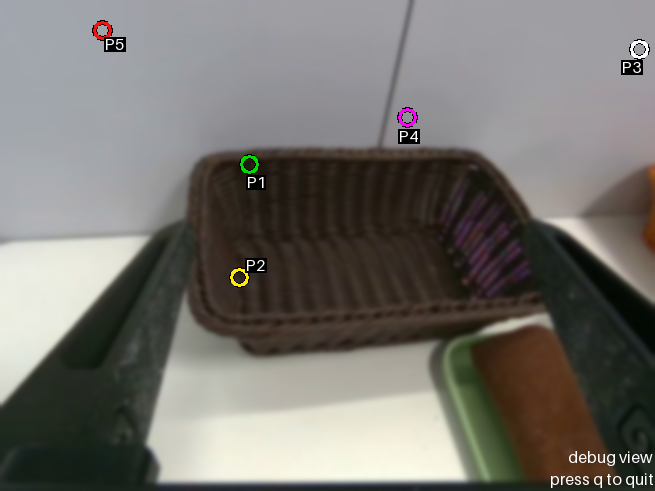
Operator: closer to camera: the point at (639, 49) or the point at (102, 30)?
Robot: point at (102, 30)
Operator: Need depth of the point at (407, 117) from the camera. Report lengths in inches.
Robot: 16.8
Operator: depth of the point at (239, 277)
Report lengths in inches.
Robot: 17.0
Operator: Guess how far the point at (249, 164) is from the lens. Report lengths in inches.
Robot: 16.4
